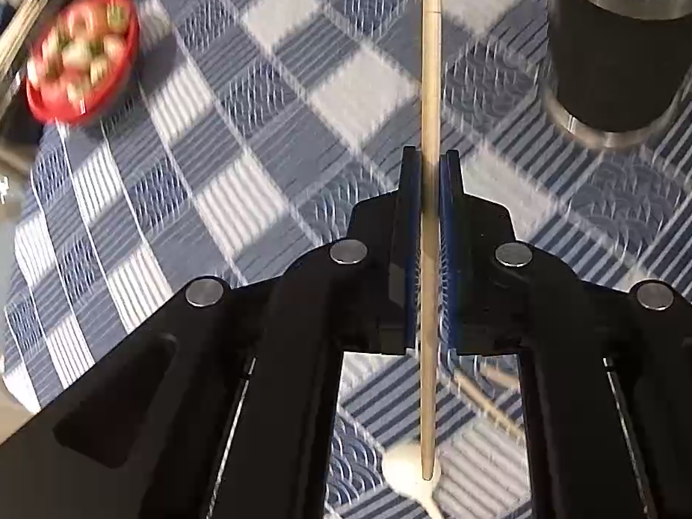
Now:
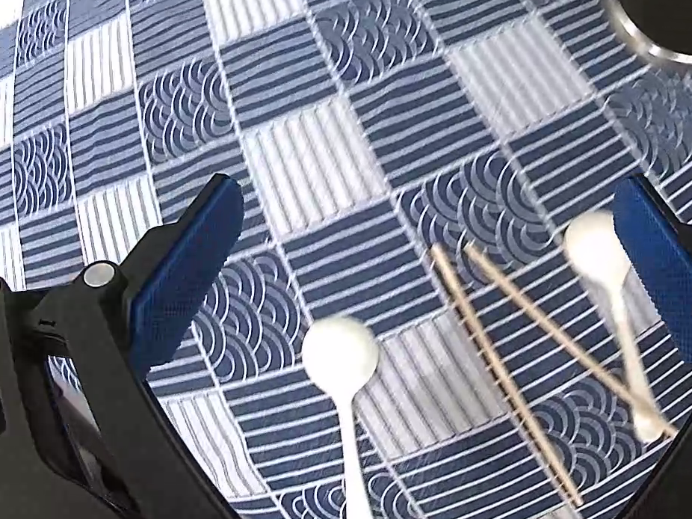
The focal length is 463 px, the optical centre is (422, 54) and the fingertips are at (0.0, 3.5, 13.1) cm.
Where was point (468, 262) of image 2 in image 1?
[487, 379]
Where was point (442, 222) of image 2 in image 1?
[456, 353]
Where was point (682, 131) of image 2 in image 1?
[649, 205]
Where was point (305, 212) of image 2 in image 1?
[348, 379]
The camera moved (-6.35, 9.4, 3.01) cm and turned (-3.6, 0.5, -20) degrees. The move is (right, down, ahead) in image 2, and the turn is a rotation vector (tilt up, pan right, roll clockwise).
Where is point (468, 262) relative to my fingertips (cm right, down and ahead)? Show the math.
Match in image 1: (487, 379)
Lens distortion: too large to triangulate
Estimated depth ≈ 25.6 cm
Right of the camera ≈ 2.8 cm
Down from the camera ≈ 12.5 cm
From the fingertips = (right, down, depth) - fingertips = (2.8, 12.5, 25.6) - (0.0, 3.5, 13.1) = (2.8, 9.0, 12.5) cm
Between the fingers? no
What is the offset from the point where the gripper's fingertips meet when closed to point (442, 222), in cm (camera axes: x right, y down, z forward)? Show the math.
Match in image 1: (456, 353)
Lens distortion: too large to triangulate
Estimated depth ≈ 26.8 cm
Right of the camera ≈ 1.2 cm
Down from the camera ≈ 10.2 cm
From the fingertips = (right, down, depth) - fingertips = (1.2, 10.2, 26.8) - (0.0, 3.5, 13.1) = (1.2, 6.7, 13.7) cm
Between the fingers? no
